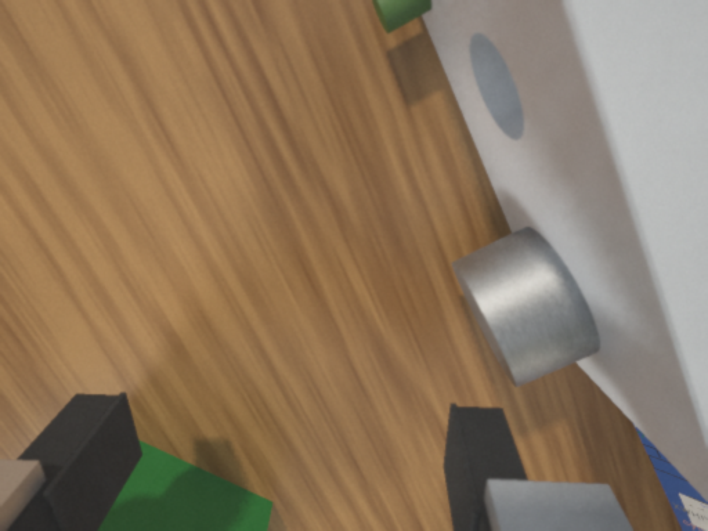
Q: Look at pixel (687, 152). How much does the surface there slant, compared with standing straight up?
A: ~90°.
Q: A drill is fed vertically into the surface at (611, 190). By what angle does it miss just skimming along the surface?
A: ~0°.
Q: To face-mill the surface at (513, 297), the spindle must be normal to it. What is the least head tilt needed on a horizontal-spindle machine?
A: ~53°.
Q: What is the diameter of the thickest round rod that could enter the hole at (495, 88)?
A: ~0.020 meters.
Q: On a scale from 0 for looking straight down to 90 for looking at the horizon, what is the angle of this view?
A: ~18°.
